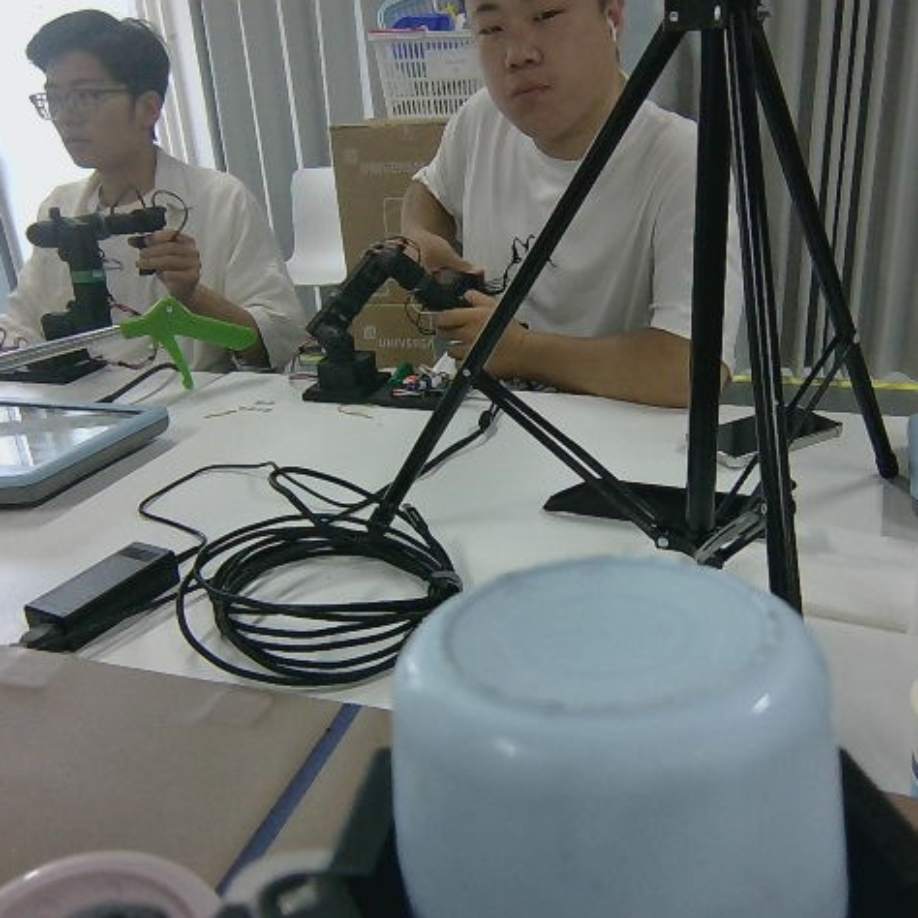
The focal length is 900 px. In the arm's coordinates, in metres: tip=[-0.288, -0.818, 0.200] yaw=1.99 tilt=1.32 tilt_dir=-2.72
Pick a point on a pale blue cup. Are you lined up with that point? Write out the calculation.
Pale blue cup: at (611, 744)
Where the gripper would land if lowered straight down: below the image
Offset right in the image ≈ -0.004 m
Offset up in the image ≈ -0.051 m, after correcting for the viewing angle (in raw pixels, the point is above the landing spot)
Image right, in the arm's axes = (cos(yaw), sin(yaw)) = (cos(1.99), sin(1.99)) = (-0.407, 0.913)
Image up, in the arm's axes = (-sin(yaw), cos(yaw)) = (-0.913, -0.407)
Move = offset right × image right + offset up × image up = -0.004 × (-0.407, 0.913) + (-0.051) × (-0.913, -0.407) = (0.048, 0.017) m
Goal = tip + move = (-0.288, -0.818) + (0.048, 0.017) = (-0.240, -0.801) m
Distance to move = √(0.048² + 0.017²) = 0.051 m
Lined up (within 0.02 m)? 0.051 ≥ 0.02, so no
